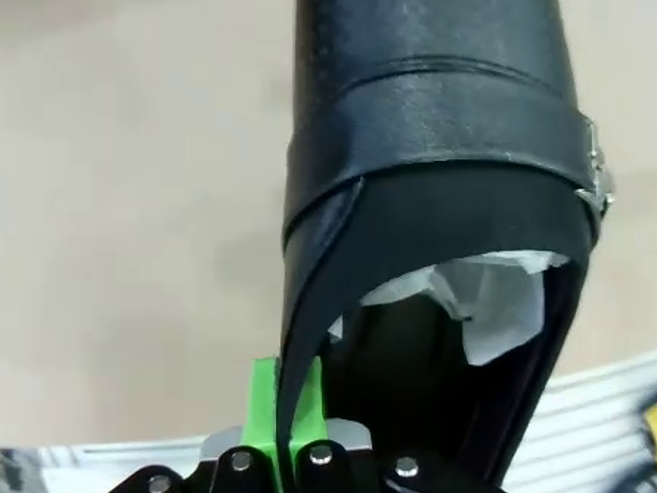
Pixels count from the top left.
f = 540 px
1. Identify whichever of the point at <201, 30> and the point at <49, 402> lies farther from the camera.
the point at <49, 402>
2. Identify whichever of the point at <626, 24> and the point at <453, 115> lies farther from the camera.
the point at <626, 24>
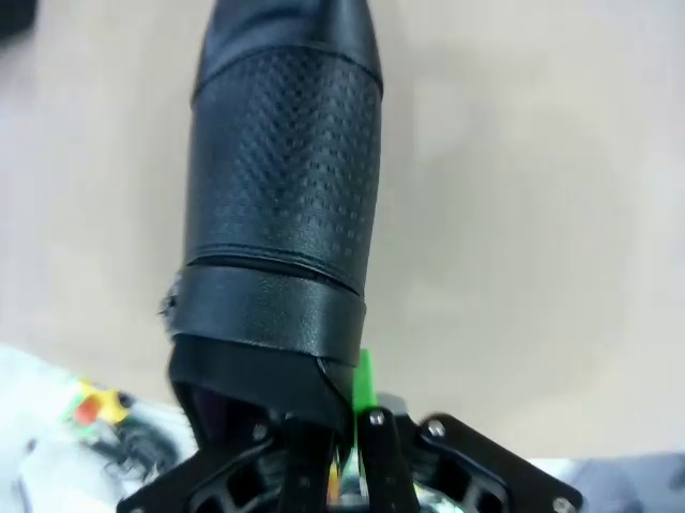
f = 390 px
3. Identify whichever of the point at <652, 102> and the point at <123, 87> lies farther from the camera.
the point at <123, 87>
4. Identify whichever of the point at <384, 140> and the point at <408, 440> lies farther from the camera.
the point at <384, 140>
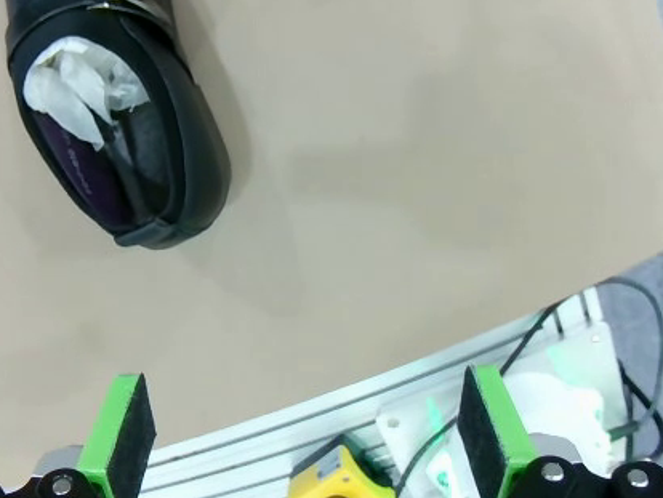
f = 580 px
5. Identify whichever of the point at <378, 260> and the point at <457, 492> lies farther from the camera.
the point at <457, 492>
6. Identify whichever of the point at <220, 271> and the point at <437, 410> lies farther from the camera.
the point at <437, 410>
